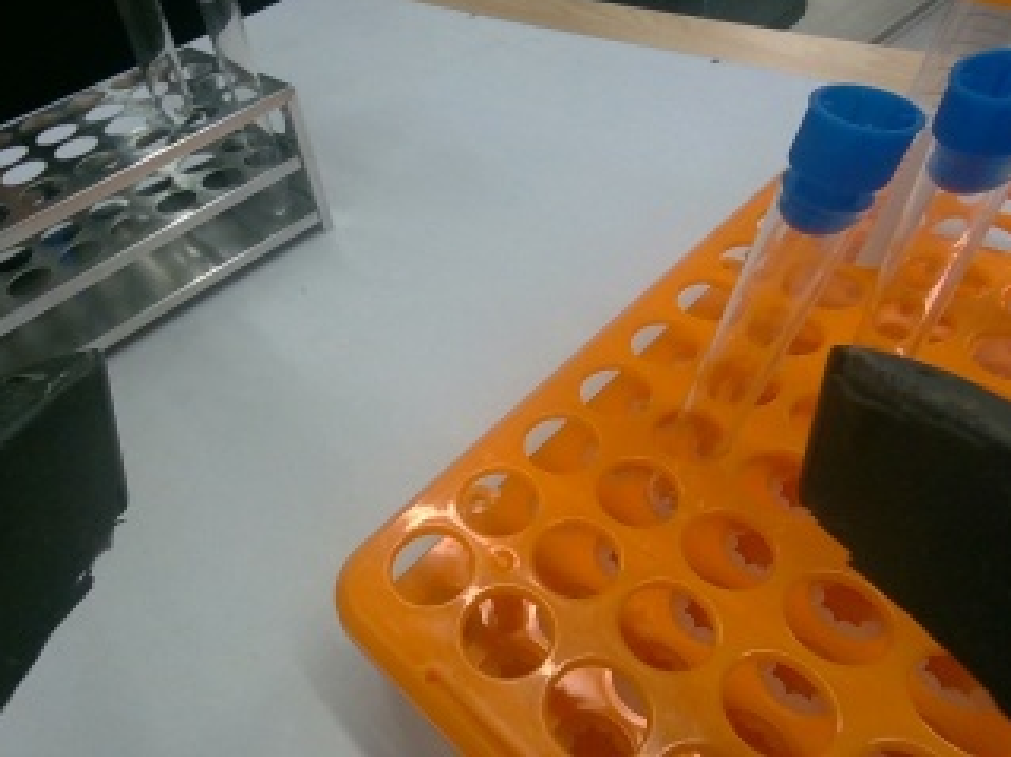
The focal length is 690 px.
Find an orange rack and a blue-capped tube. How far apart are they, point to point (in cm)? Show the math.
Orange rack: pixel (606, 600), depth ~ 14.2 cm
Blue-capped tube: pixel (863, 125), depth ~ 10.8 cm
Difference across the image ~ 9.1 cm
Depth difference = 14.2 - 10.8 = 3.4 cm
Total distance = sqrt(difference across the image**2 + depth difference**2) = sqrt(9.1**2 + 3.4**2) = 9.7 cm
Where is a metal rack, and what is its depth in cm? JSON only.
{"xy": [166, 197], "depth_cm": 30.1}
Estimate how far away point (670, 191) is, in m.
0.32
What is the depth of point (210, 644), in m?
0.20
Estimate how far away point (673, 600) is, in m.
0.14
